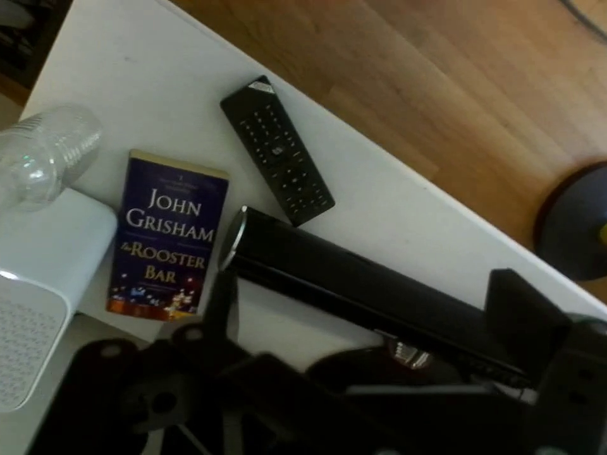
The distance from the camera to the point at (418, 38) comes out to 1.12 m.
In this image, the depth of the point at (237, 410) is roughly 0.09 m.
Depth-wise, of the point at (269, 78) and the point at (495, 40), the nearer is the point at (269, 78).
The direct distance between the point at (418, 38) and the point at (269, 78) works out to 0.76 m.
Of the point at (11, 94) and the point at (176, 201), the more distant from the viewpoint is the point at (11, 94).
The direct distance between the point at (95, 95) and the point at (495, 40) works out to 1.00 m.
